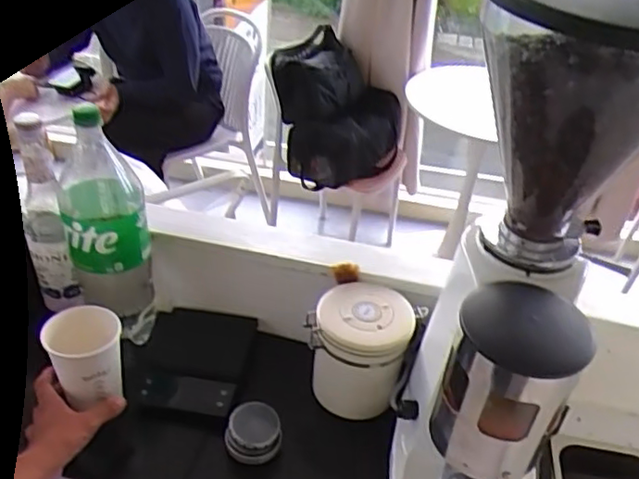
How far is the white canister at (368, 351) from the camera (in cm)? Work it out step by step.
Opposite edges: (361, 281), (361, 420)
Real size across the line of sight ~ 18.9 cm
Size in pixels = 420 - 281 = 139 px
Focal length ~ 630 px
Depth = focal length * real size / size in pixels = 630 * 18.9 / 139 = 85.7 cm
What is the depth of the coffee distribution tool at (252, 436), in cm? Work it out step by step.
Opposite edges: (252, 401), (252, 465)
Real size across the line of sight ~ 8.0 cm
Size in pixels = 465 - 401 = 64 px
Depth = focal length * real size / size in pixels = 630 * 8.0 / 64 = 78.8 cm
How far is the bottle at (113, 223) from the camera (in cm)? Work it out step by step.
Opposite edges: (95, 106), (124, 339)
Real size across the line of sight ~ 30.4 cm
Size in pixels = sqrt((124 - 95)**2 + (339 - 106)**2) = 235 px
Depth = focal length * real size / size in pixels = 630 * 30.4 / 235 = 81.5 cm
